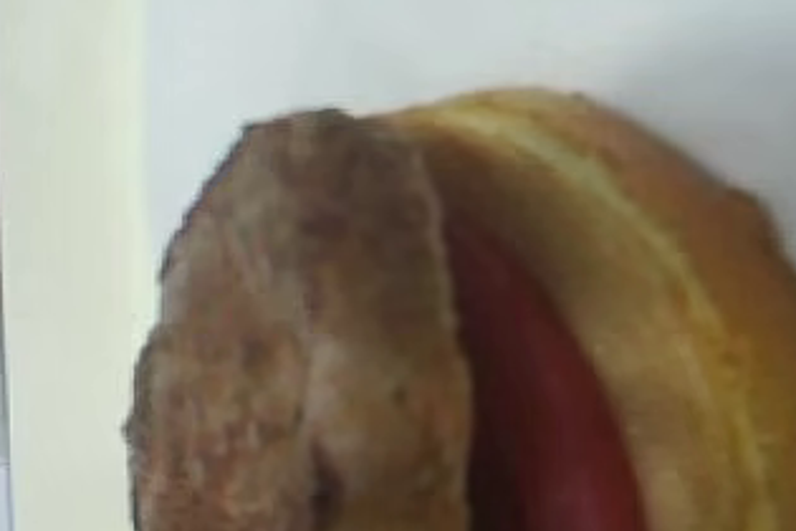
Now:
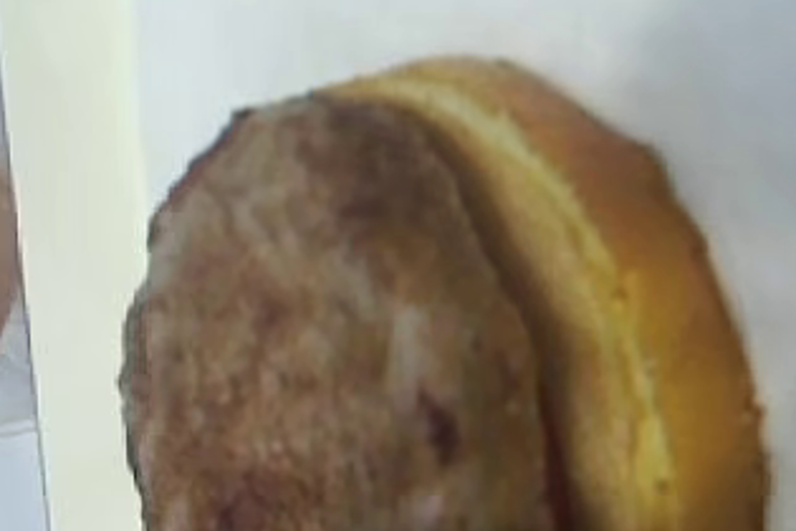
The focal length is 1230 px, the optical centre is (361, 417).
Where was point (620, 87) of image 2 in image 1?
[717, 127]
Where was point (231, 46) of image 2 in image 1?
[250, 69]
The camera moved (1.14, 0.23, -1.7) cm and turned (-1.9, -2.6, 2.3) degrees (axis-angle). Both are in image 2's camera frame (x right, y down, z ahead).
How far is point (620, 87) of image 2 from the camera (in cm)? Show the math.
Match in image 1: (717, 127)
Lens distortion: small
Corrected for the turn = (717, 127) rotated by (1.9, 2.6, -2.3) degrees = (769, 64)
Disparity in x = 769 − 620 = 149 px
Pixels from centre = 769 − 361 = 408 px
Depth = (focal length × move right − pixels from centre × move ahead) / disparity = (1230 × 1.14 − 408 × (-1.7)) / 149 = (1402.2 − (-693.6)) / 149 = 2095.8 / 149 = 14.1 cm
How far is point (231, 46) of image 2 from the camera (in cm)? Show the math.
Match in image 1: (250, 69)
Lens distortion: small
Corrected for the turn = (250, 69) rotated by (1.9, 2.6, -2.3) degrees = (290, 29)
Disparity in x = 290 − 231 = 59 px
Pixels from centre = 290 − 361 = -71 px
Depth = (focal length × move right − pixels from centre × move ahead) / disparity = (1230 × 1.14 − (-71) × (-1.7)) / 59 = (1402.2 − 120.7) / 59 = 1281.5 / 59 = 21.7 cm
